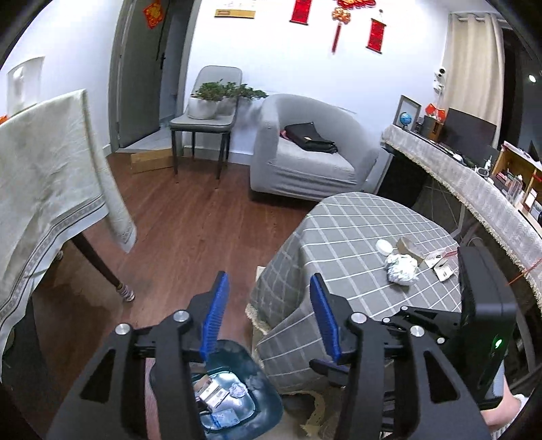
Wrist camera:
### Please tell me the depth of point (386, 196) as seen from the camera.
about 1575 millimetres

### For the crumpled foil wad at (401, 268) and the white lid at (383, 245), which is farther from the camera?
the white lid

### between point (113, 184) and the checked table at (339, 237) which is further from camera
point (113, 184)

